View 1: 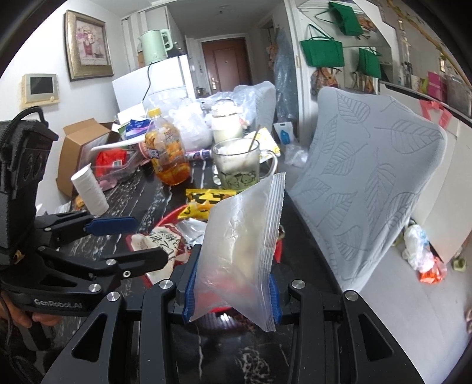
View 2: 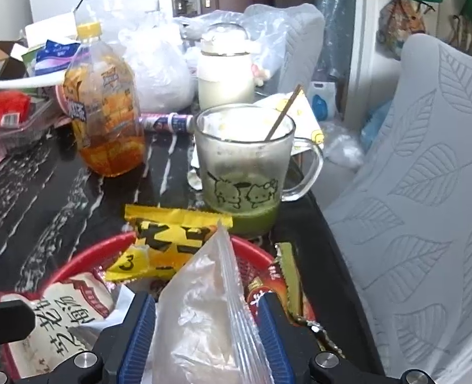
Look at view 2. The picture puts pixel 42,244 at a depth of 0.28 metres.
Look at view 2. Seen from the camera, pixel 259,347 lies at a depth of 0.09 metres.
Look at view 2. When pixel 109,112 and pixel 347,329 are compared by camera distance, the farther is pixel 109,112.
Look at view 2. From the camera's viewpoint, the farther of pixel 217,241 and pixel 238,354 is pixel 217,241.
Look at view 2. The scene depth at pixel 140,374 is 0.08 metres.
